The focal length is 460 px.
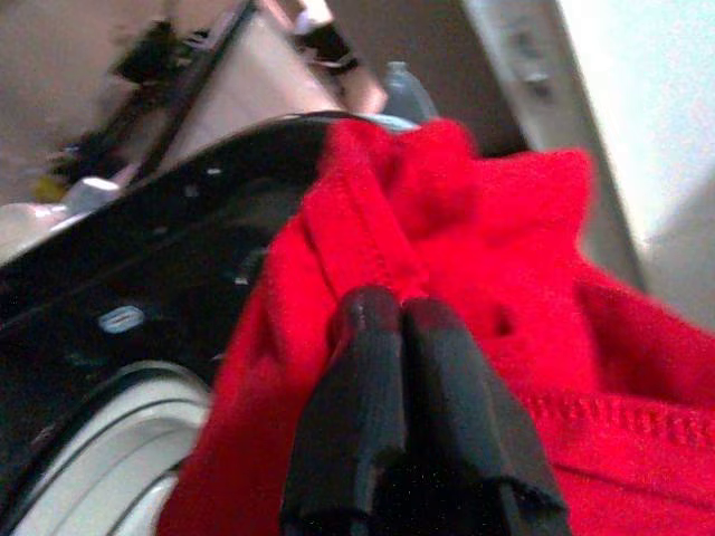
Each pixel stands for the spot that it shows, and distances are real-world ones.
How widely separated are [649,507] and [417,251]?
69 millimetres

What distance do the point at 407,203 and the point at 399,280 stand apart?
23 millimetres

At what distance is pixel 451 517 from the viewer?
5.9 centimetres

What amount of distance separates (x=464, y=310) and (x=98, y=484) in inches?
18.55

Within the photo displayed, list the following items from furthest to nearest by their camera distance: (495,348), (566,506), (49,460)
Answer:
(49,460) → (495,348) → (566,506)

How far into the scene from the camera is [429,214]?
0.385 feet

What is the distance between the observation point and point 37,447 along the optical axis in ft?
1.32

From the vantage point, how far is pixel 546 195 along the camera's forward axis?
0.402ft

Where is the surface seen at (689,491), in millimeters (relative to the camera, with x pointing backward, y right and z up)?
(-80, 58, -40)

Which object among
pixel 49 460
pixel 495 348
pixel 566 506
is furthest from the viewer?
pixel 49 460

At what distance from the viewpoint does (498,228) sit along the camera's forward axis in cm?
12.0

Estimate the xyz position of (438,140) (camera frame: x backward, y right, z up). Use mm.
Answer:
(-120, 20, 34)

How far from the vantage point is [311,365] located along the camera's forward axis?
0.09 meters

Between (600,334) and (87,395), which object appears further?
(87,395)

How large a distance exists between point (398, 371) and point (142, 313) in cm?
34.3

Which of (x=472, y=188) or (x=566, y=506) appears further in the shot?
(x=472, y=188)

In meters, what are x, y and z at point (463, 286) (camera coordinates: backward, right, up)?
(-0.111, 0.025, -0.005)

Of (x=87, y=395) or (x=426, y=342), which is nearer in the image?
(x=426, y=342)

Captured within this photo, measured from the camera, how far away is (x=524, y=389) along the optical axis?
89mm

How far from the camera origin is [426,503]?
2.38 inches

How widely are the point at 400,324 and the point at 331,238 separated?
3.7 centimetres

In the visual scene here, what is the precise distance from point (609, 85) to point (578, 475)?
0.25 metres

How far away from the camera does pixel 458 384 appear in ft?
0.23
